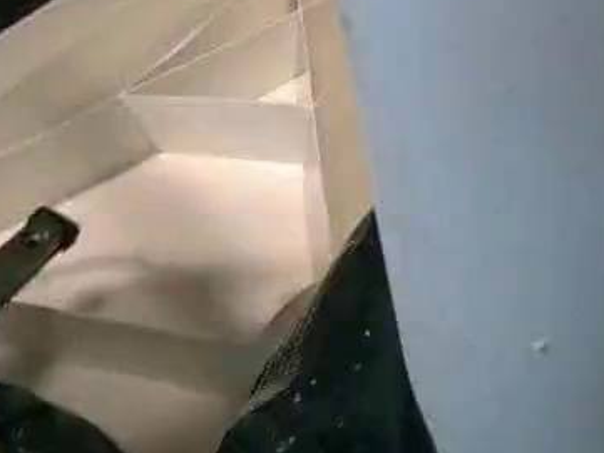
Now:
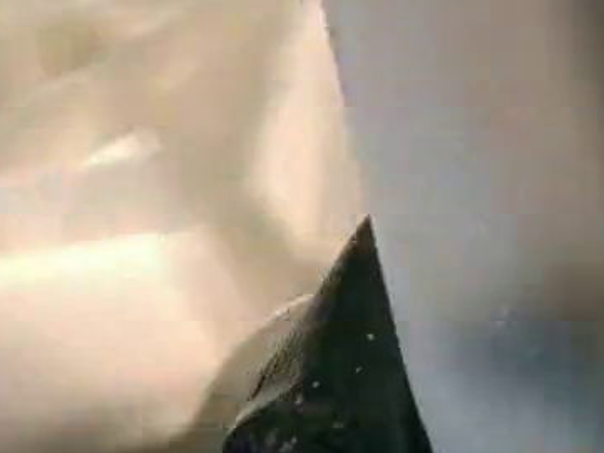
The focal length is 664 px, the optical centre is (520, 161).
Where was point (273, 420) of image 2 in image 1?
on the gripper
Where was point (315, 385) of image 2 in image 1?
on the gripper
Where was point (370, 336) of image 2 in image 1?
on the gripper
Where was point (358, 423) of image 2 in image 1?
on the gripper
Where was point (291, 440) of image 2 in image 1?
on the gripper
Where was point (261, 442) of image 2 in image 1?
on the gripper
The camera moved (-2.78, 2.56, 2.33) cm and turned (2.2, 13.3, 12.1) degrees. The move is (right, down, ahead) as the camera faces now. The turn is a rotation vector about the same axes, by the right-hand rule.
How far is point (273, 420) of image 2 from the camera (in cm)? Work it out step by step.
Same point in image 1: it moves with the camera, so can't triangulate
Depth by eye ≈ 6.4 cm
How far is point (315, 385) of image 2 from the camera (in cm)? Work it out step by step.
Same point in image 1: it moves with the camera, so can't triangulate
Depth by eye ≈ 6.7 cm
